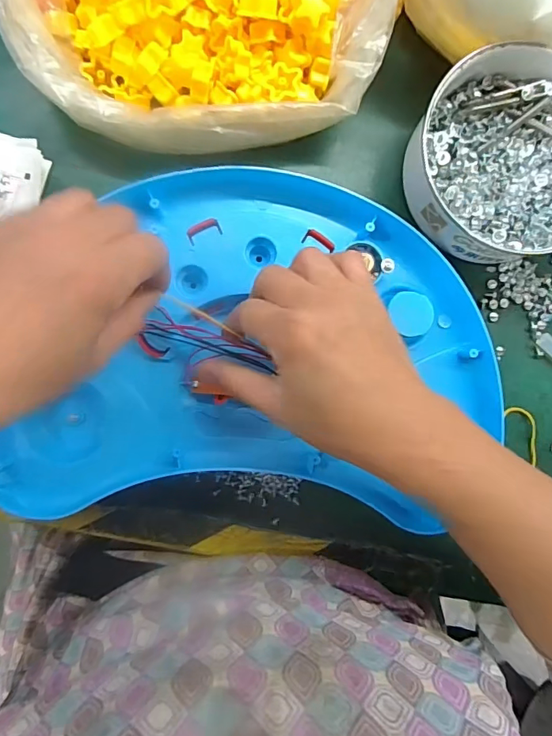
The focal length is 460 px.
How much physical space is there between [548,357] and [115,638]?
36.2 cm

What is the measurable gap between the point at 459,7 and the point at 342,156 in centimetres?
11.4

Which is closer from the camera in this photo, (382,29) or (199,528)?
(382,29)

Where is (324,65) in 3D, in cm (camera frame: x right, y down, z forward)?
(3.3, -20.5, 30.6)

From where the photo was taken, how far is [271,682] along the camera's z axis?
201mm

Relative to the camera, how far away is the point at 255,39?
0.300 metres

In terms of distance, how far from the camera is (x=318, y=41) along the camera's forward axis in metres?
0.299

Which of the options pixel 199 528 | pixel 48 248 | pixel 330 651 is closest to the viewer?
pixel 48 248

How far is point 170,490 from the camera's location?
33.7 centimetres

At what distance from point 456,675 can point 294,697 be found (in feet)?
0.271

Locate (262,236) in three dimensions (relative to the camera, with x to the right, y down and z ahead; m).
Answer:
(-0.009, -0.090, 0.312)

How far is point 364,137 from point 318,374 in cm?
23.2

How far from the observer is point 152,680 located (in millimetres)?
202

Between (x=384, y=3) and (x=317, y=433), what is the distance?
26.0cm

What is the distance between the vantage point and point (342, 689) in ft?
0.660

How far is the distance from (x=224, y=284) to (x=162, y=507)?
0.168 m

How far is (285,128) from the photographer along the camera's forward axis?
1.024 feet

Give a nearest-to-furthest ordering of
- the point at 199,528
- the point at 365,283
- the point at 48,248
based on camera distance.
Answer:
the point at 48,248 < the point at 365,283 < the point at 199,528

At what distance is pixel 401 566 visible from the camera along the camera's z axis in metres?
0.356

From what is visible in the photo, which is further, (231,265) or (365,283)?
(231,265)

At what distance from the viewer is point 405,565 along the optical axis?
356 mm

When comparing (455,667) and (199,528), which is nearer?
(455,667)

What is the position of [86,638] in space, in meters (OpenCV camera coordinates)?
(-0.112, 0.159, 0.274)
